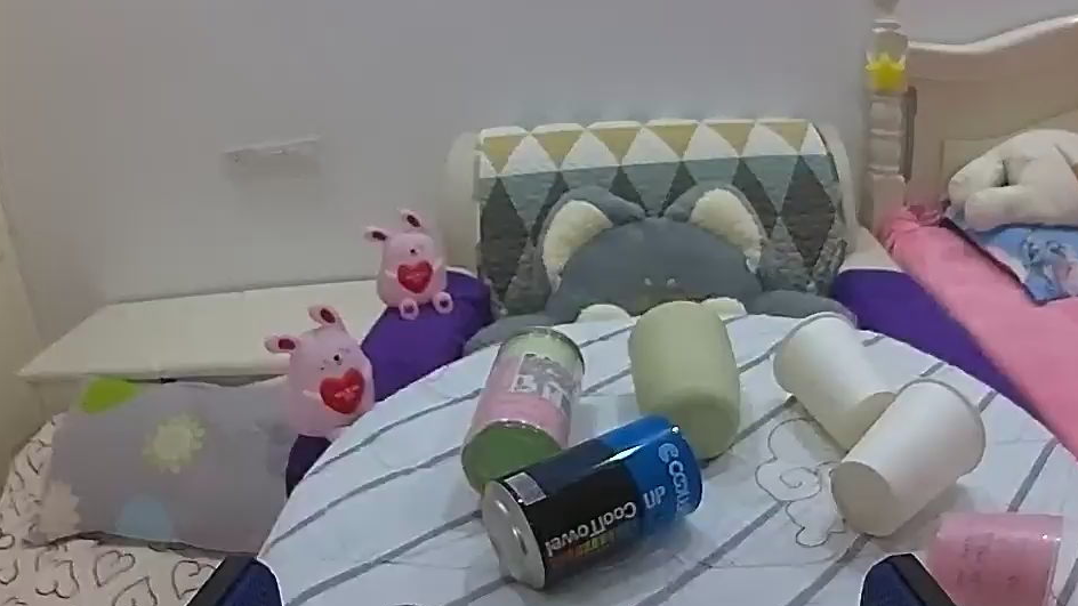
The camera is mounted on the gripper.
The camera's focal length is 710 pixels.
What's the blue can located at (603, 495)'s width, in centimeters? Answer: 6.1 centimeters
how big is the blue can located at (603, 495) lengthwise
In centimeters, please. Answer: 11.8 centimeters
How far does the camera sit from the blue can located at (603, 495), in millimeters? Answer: 357 millimeters
